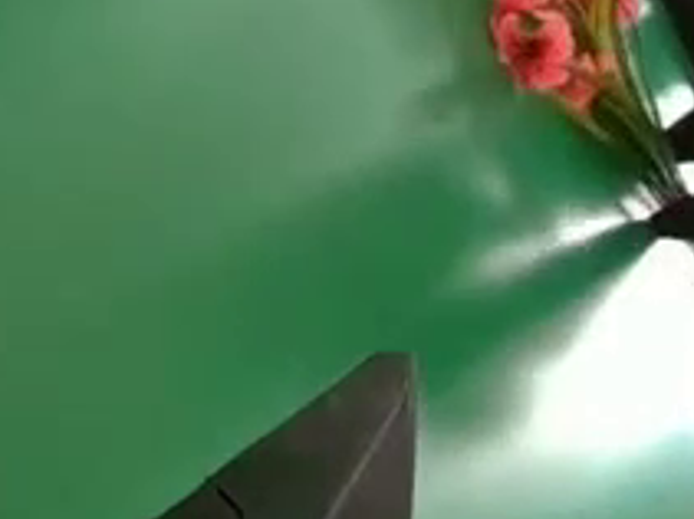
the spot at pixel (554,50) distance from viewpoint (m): 0.415
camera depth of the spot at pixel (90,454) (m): 0.175
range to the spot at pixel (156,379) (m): 0.194
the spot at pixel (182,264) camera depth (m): 0.210
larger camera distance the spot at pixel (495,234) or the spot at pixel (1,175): spot at pixel (495,234)
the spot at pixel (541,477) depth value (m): 0.310
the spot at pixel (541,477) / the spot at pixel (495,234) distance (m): 0.078
